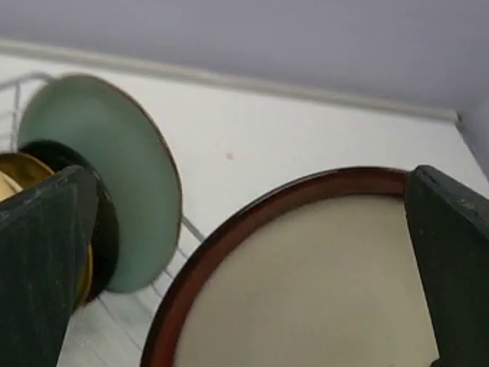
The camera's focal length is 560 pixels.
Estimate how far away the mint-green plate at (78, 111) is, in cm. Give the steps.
Physical size: about 18.5 cm
Opposite edges: (53, 80), (167, 263)
Apparent size = sqrt((167 - 53)^2 + (263 - 80)^2) = 216 px
Depth = focal length * physical size / apparent size = 560 * 18.5 / 216 = 48.0 cm
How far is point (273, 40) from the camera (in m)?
0.845
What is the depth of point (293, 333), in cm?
26.7
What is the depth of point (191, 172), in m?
0.701
